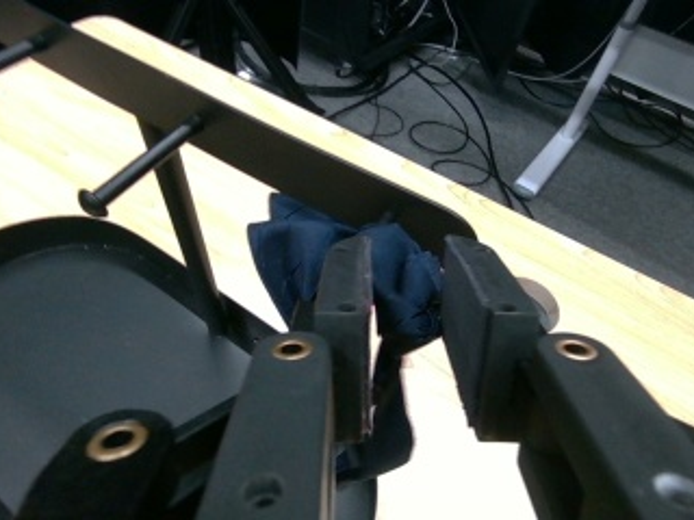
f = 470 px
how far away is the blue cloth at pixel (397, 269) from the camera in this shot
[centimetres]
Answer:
10.8 centimetres
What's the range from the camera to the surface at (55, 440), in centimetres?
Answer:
25.7 centimetres
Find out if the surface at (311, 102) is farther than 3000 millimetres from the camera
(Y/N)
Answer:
N
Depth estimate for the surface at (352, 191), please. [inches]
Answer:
5.1 inches
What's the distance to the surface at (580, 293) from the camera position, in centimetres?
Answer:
34.1 centimetres
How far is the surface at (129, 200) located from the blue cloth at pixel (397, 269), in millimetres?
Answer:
322 millimetres
